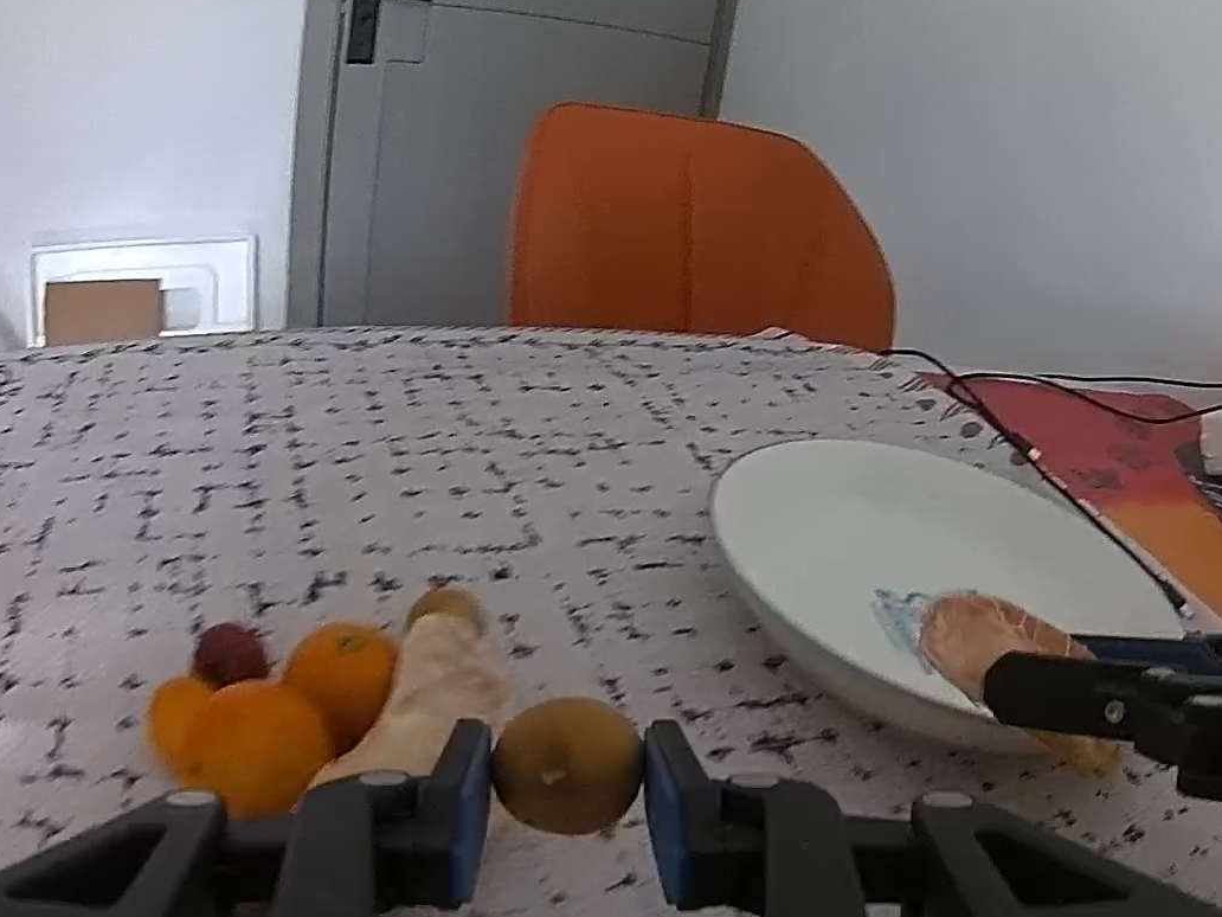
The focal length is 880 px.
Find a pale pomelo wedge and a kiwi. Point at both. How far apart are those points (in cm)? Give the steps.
Pale pomelo wedge: at (435, 690), depth: about 23.2 cm
Kiwi: at (567, 763), depth: about 13.8 cm
Difference across the image: about 3.7 cm
Depth difference = 23.2 - 13.8 = 9.4 cm
Total distance = sqrt(difference across the image^2 + depth difference^2) = sqrt(3.7^2 + 9.4^2) = 10.1 cm
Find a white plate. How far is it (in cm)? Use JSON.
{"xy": [891, 547], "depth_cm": 37.7}
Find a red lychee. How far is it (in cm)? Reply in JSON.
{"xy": [227, 654], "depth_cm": 24.6}
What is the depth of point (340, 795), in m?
0.095
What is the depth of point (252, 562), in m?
0.308
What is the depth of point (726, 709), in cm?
28.4
